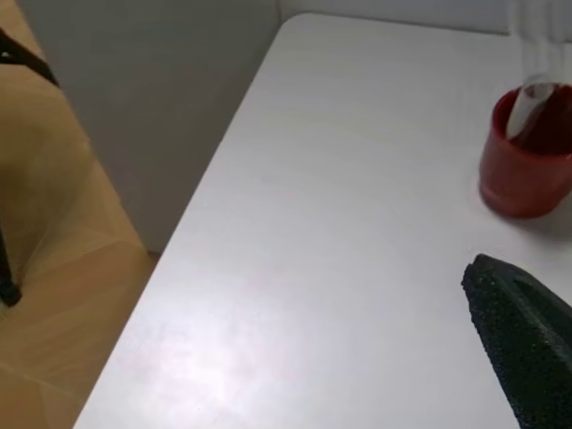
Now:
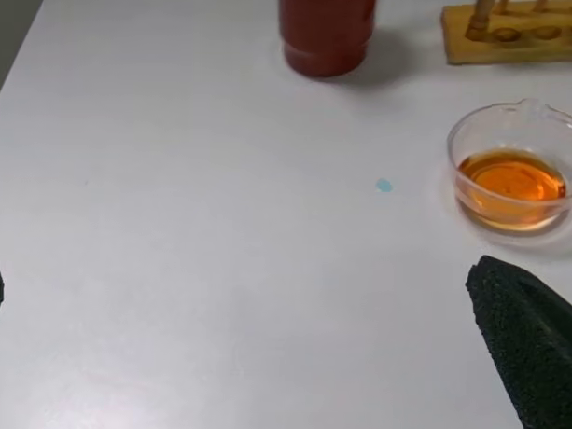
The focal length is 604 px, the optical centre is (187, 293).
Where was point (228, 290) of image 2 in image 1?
[371, 414]
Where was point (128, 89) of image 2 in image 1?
[327, 183]
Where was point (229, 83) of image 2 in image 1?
[419, 201]
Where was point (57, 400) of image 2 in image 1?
out of view
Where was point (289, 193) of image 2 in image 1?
[446, 336]
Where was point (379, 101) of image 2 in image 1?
[557, 259]
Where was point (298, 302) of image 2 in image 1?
out of view
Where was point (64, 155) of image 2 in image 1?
[261, 240]
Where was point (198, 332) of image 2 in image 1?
out of view
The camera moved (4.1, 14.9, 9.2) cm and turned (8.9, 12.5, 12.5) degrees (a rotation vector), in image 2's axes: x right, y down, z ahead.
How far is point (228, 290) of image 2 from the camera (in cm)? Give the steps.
Same point in image 1: (371, 414)
Lens distortion: small
With the camera's turn undone = (371, 414) rotated by (-8.9, -12.5, -12.5) degrees = (270, 478)
Disparity in y = 478 - 290 = 188 px
Pixels from centre = 478 - 293 = 185 px
Depth = (focal length * move down - pixels from centre * move ahead) / disparity = (604 * 14.9 - 185 * 9.2) / 188 = (8999.6 - 1702) / 188 = 7297.6 / 188 = 38.8 cm
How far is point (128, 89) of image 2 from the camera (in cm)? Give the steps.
Same point in image 1: (327, 183)
Lens distortion: small
With the camera's turn undone = (327, 183) rotated by (-8.9, -12.5, -12.5) degrees = (176, 267)
Disparity in y = 267 - 89 = 178 px
Pixels from centre = 267 - 293 = -26 px
Depth = (focal length * move down - pixels from centre * move ahead) / disparity = (604 * 14.9 - (-26) * 9.2) / 178 = (8999.6 - (-239.2)) / 178 = 9238.8 / 178 = 51.9 cm
